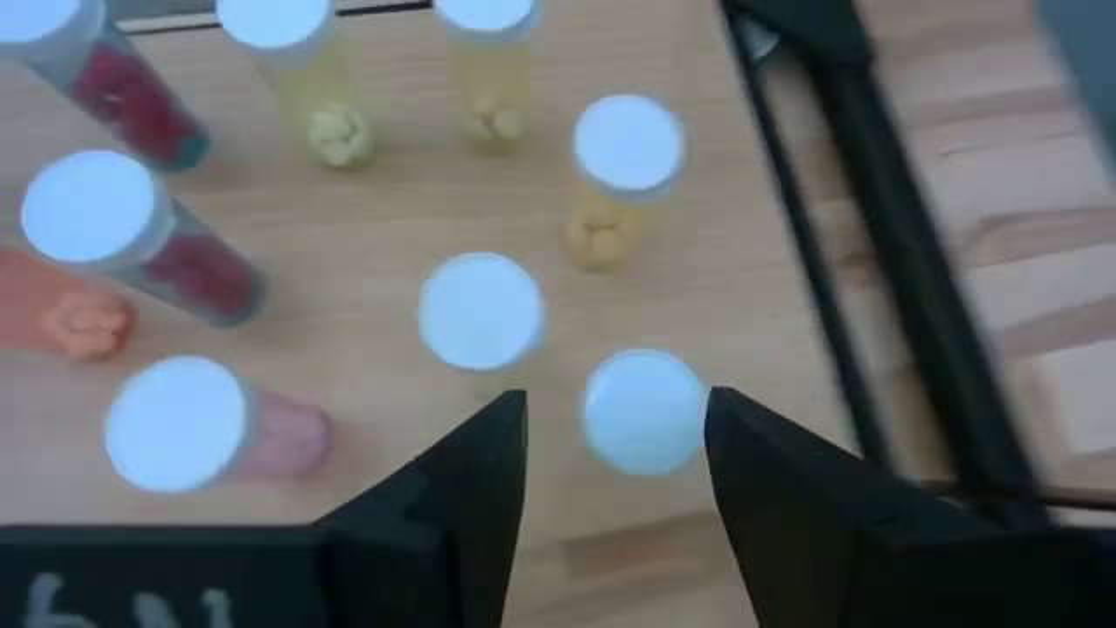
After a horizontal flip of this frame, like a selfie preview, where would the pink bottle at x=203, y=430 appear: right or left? Right
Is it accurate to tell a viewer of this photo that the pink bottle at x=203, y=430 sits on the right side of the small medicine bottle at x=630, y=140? No
